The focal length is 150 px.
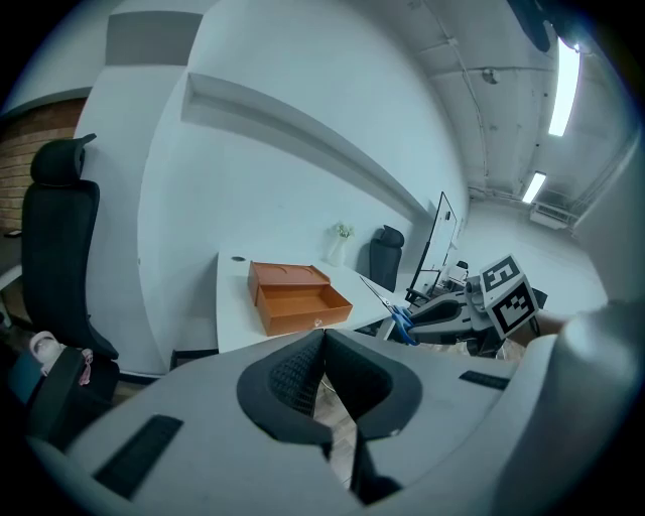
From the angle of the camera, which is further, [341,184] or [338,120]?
[341,184]

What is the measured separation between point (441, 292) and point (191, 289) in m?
4.555

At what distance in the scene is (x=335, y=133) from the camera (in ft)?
2.329

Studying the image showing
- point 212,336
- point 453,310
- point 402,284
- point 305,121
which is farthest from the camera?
point 402,284

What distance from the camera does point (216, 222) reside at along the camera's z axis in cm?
66.5

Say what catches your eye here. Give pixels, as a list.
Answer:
- black office chair (57, 242)

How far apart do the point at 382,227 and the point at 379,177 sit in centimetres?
48.1

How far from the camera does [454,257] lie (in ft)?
12.858

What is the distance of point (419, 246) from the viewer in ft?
7.152

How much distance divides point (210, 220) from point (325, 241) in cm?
73.6

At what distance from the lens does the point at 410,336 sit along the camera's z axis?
0.212 metres

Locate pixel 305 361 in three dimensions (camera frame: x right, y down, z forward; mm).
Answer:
(-11, 60, 77)

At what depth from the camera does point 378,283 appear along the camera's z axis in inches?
54.73

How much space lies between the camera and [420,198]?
145.9 centimetres

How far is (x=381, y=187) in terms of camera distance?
127.3 centimetres

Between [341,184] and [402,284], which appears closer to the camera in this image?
[341,184]

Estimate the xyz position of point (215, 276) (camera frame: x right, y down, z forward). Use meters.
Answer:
(-0.608, 0.108, 0.738)

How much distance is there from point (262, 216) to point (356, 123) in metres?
0.804
